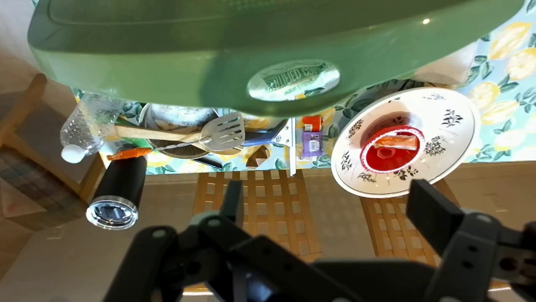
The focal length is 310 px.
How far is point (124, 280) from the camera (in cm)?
8.5
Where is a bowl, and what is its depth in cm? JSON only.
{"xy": [455, 139], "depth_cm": 72.4}
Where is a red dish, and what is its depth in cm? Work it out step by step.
Pixel: (386, 162)
Edge pixels: (360, 155), (425, 143)
Size in the image = √((425 - 360)² + (155 - 143)²) = 66 px
Actual size ≈ 14.6 cm
Distance from the camera = focal length · actual size / size in the image = 310 · 14.6 / 66 = 68.6 cm
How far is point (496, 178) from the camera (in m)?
1.94
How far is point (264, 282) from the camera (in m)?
0.08
